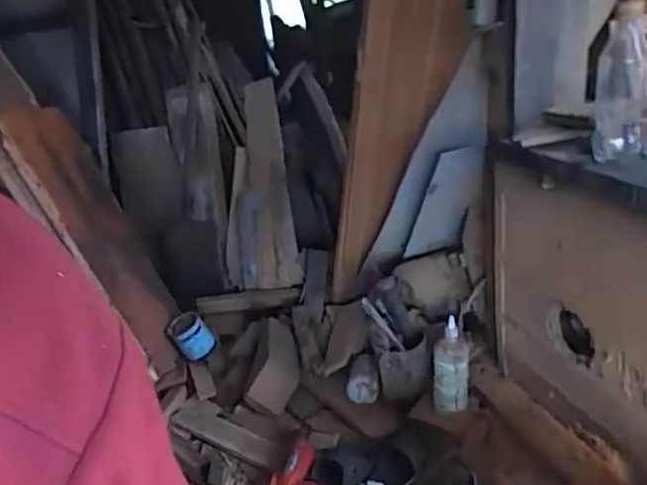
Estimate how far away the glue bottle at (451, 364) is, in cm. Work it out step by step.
Edges: (451, 315), (451, 413)
Actual size ≈ 25.2 cm
Apparent size = 413 - 315 = 98 px
Focal length ≈ 580 px
Distance = focal length × actual size / apparent size = 580 × 25.2 / 98 = 149.1 cm
